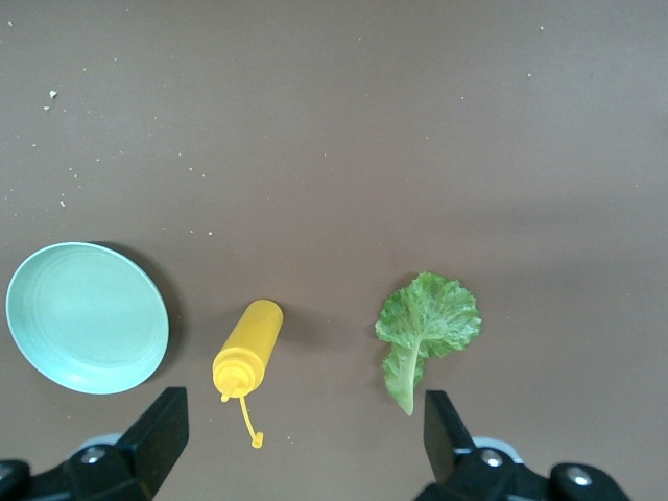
Seen from behind a backlit sign showing this photo, does the yellow squeeze bottle seen at (242, 359) appear to the left or right of the lettuce leaf?
[a] right [b] left
a
To move the view from the lettuce leaf over to the yellow squeeze bottle seen at (242, 359), should the frame pan left or right?
[a] left [b] right
a
